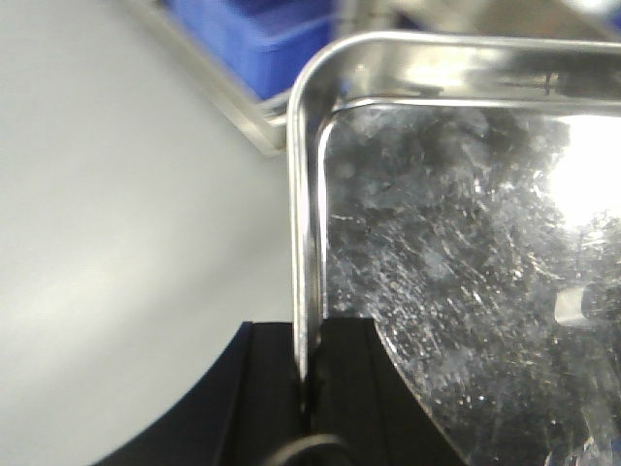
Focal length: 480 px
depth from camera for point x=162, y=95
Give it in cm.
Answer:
136.2
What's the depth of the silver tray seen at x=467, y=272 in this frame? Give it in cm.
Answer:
16.7
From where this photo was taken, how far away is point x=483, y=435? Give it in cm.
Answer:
15.7
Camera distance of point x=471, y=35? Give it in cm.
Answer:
17.0
